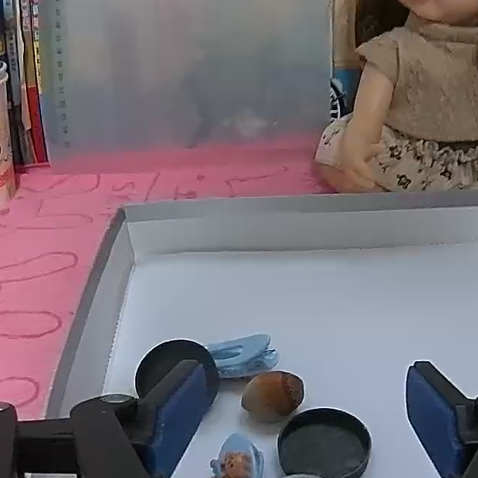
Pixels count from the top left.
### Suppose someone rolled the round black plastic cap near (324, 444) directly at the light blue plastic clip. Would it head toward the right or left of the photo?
Left.

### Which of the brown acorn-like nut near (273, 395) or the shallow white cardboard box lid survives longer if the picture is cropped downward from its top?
The brown acorn-like nut.

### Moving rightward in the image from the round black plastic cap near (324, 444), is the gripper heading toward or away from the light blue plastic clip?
Away from.

